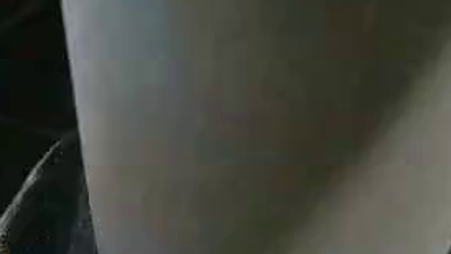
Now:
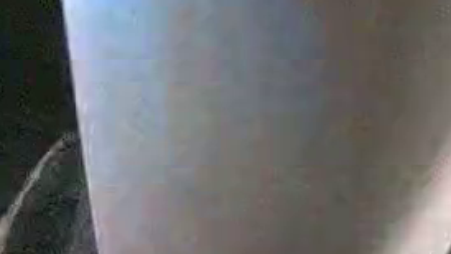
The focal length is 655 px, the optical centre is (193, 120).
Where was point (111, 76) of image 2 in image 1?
moved
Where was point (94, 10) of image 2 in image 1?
moved
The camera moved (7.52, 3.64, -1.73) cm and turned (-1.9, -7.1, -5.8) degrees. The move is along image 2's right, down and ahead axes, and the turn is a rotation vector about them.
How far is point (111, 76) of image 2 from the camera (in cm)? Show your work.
In image 1: it moved, so can't triangulate
Depth by eye ≈ 5.4 cm
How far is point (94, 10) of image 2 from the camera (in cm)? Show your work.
In image 1: it moved, so can't triangulate
Depth by eye ≈ 5.1 cm
